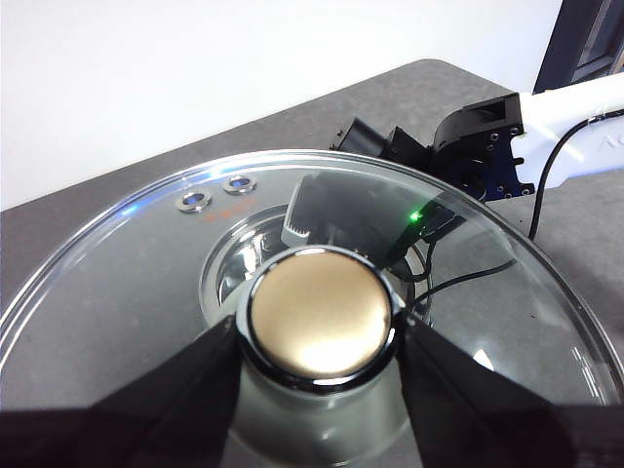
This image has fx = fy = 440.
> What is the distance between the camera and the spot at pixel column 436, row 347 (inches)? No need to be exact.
It's roughly 4 inches from the lens.
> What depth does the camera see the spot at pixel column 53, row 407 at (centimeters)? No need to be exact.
The spot at pixel column 53, row 407 sits about 16 centimeters away.
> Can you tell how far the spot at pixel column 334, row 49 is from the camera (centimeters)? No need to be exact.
95 centimeters or so.
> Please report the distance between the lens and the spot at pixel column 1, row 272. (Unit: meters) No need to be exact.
Somewhere near 0.65 meters.
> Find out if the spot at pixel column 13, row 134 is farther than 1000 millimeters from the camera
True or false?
false
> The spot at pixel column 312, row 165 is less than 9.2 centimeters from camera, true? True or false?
false
